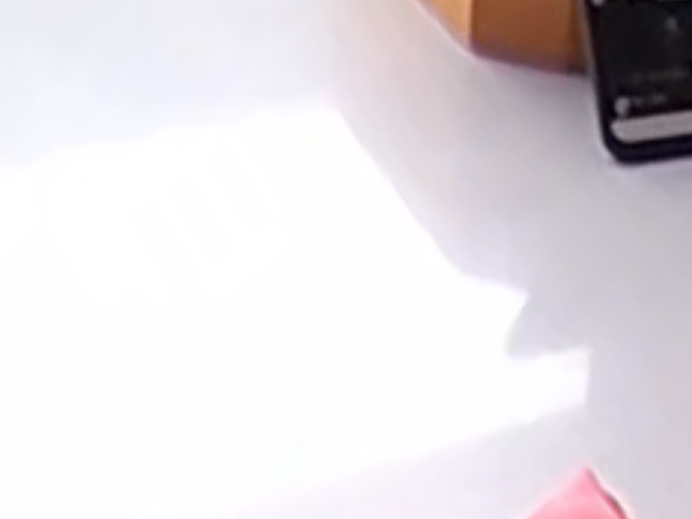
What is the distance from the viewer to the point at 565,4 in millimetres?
729

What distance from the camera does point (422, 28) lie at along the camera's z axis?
829 mm

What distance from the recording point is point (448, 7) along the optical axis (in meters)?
0.81

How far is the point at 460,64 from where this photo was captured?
80.1 centimetres
